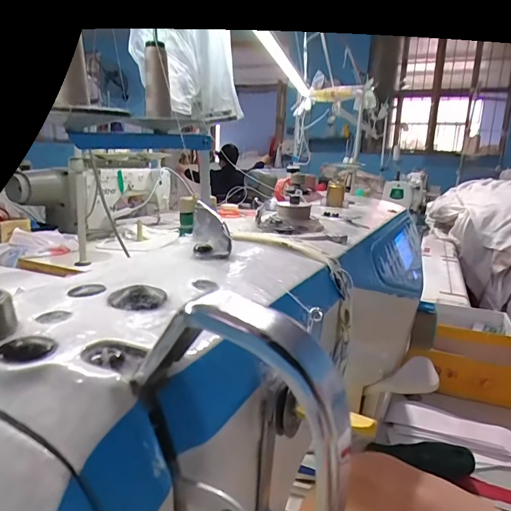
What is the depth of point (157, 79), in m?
0.536
